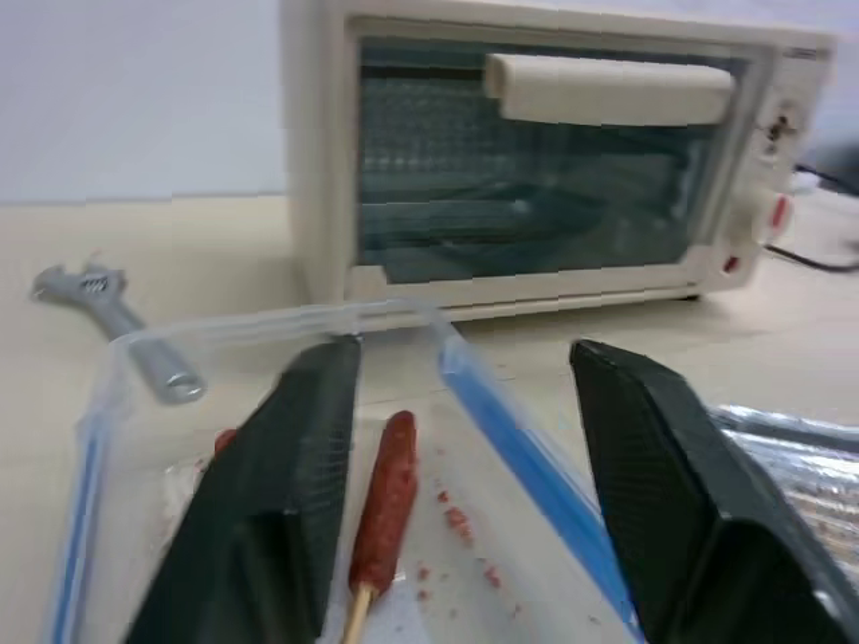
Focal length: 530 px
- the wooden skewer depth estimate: 16.6 cm
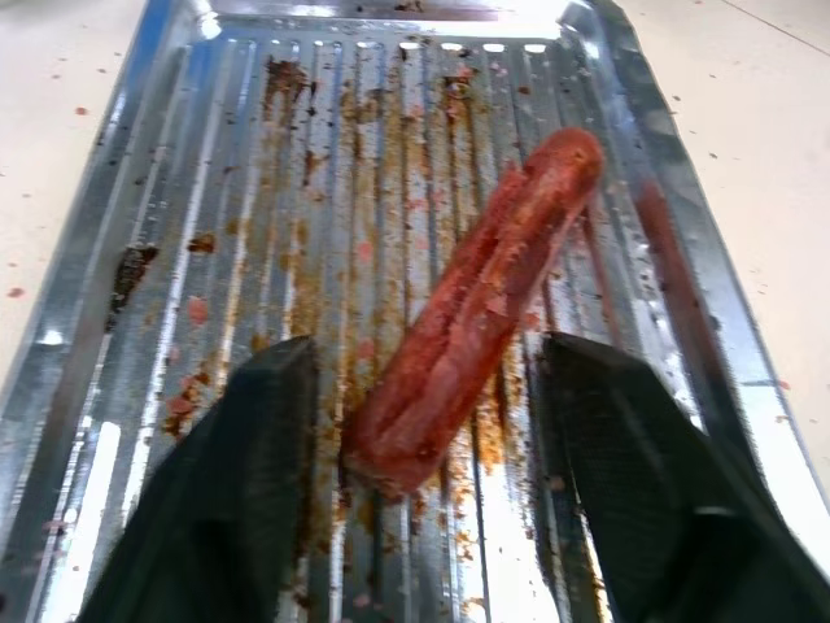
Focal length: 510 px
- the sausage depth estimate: 9.6 cm
